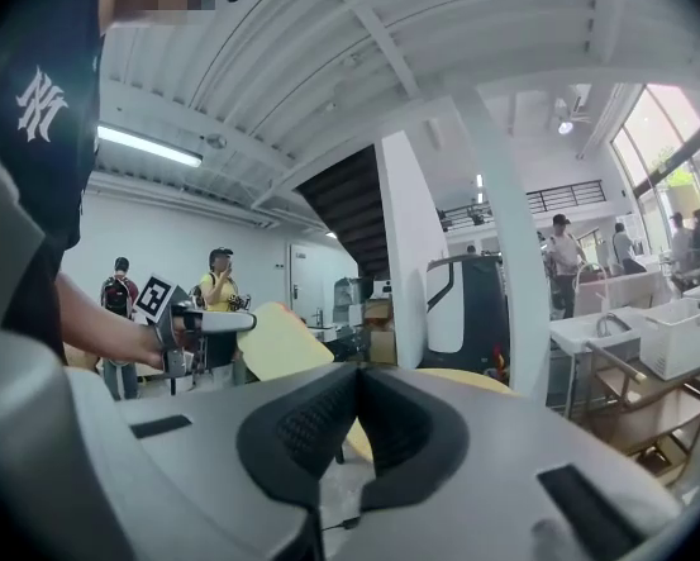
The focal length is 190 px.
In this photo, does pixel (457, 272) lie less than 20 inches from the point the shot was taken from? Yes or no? No
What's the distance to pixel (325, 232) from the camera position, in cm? 423.4 centimetres
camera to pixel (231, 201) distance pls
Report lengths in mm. 2949 millimetres
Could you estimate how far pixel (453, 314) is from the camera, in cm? 144.7 centimetres
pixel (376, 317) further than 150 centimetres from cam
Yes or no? Yes
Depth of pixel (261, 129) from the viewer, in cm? 161.1 centimetres
